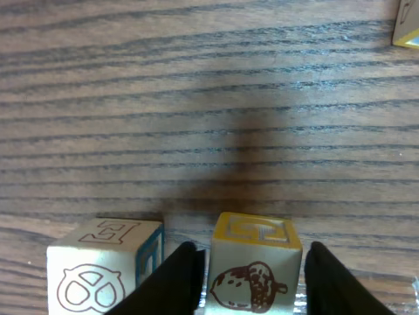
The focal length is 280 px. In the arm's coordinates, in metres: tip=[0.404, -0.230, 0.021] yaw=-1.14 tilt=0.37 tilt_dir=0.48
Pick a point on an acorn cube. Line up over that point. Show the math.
Acorn cube: at (255, 278)
Where the gripper would land: (242, 258)
Offset right in the picture ≈ 0.003 m
Offset up in the picture ≈ -0.003 m
Picture right, in the arm's axes = (cos(yaw), sin(yaw)) = (cos(-1.14), sin(-1.14)) = (0.418, -0.909)
Picture up, in the arm's axes = (-sin(yaw), cos(yaw)) = (0.909, 0.418)
Move = offset right * picture right + offset up * picture up = 0.003 * (0.418, -0.909) + (-0.003) * (0.909, 0.418) = (-0.001, -0.004) m
New position = tip + move = (0.404, -0.230) + (-0.001, -0.004) = (0.403, -0.234) m
Length of the move = sqrt((-0.001)^2 + (-0.004)^2) = 0.004 m
Lined up to begin with (within 0.02 m)? 0.004 < 0.02, so yes
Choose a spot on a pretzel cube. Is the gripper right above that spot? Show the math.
Pretzel cube: at (96, 273)
Where the gripper would land: (242, 258)
Offset right in the picture ≈ -0.048 m
Offset up in the picture ≈ -0.004 m
Picture right, in the arm's axes = (cos(yaw), sin(yaw)) = (cos(-1.14), sin(-1.14)) = (0.418, -0.909)
Picture up, in the arm's axes = (-sin(yaw), cos(yaw)) = (0.909, 0.418)
Move = offset right * picture right + offset up * picture up = -0.048 * (0.418, -0.909) + (-0.004) * (0.909, 0.418) = (-0.024, 0.042) m
New position = tip + move = (0.404, -0.230) + (-0.024, 0.042) = (0.380, -0.188) m
Length of the move = sqrt((-0.024)^2 + 0.042^2) = 0.048 m
Lined up (within 0.02 m)? 0.048 >= 0.02, so no
